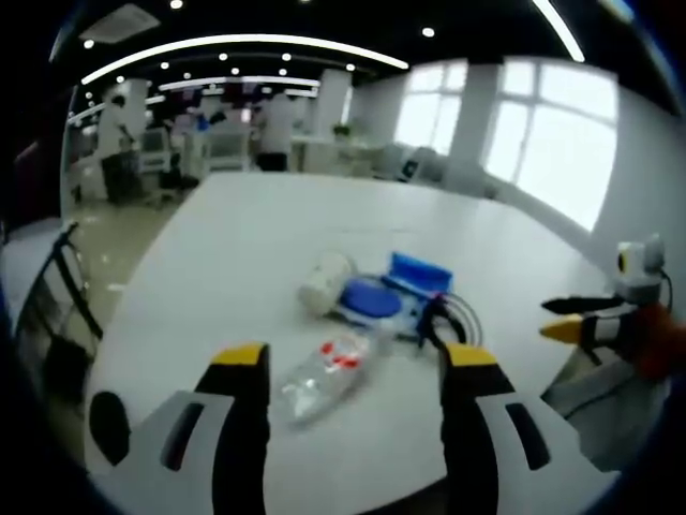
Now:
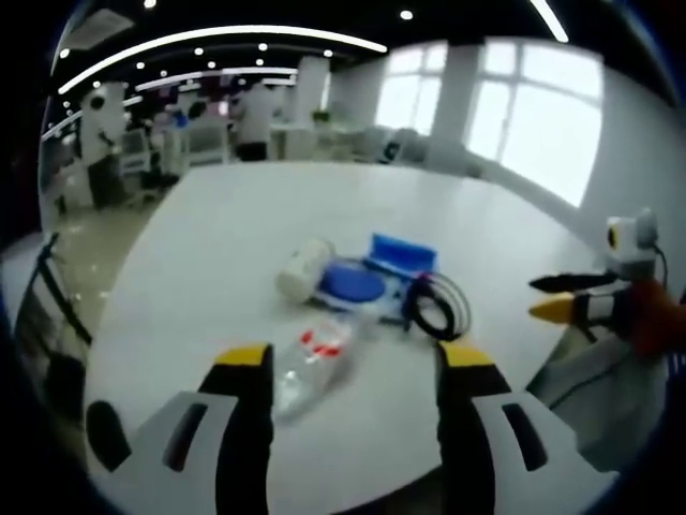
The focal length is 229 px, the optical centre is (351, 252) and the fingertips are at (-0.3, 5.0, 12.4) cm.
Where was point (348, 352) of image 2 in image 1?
[365, 365]
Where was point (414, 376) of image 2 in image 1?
[425, 390]
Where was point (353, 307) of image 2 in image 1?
[371, 322]
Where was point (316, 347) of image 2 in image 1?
[336, 358]
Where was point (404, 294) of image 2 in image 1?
[420, 313]
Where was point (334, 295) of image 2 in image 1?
[353, 309]
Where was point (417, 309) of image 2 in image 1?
[431, 328]
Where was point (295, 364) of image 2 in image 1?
[314, 373]
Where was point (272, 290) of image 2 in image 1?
[292, 301]
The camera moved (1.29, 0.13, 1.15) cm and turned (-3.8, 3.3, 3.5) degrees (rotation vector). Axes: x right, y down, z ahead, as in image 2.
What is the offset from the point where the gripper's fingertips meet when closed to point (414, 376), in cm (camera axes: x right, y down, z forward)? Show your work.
Match in image 1: (425, 390)
Lens distortion: too large to triangulate
Depth: about 25.1 cm
Right of the camera: about 7.9 cm
Down from the camera: about 15.6 cm
Offset = (right, down, depth) - fingertips = (7.9, 15.6, 25.1) - (-0.3, 5.0, 12.4) = (8.2, 10.6, 12.7) cm
Between the fingers? no
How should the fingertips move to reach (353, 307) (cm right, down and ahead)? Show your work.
Match in image 1: (371, 322)
Lens distortion: small
Corrected for the turn = (371, 322) rotated by (3.8, -3.3, -3.5) degrees = (361, 305)
Shift in x = 361 - 353 = 8 px, too small to triangulate
Depth: about 32.4 cm
Right of the camera = (x - centre x) * depth / focal length = (353 - 351) * 32.4 / 229 = 0.3 cm
Down from the camera = (y - centre y) * depth / focal length = (307 - 252) * 32.4 / 229 = 7.8 cm
Offset = (right, down, depth) - fingertips = (0.3, 7.8, 32.4) - (-0.3, 5.0, 12.4) = (0.6, 2.8, 20.0) cm
Between the fingers? no
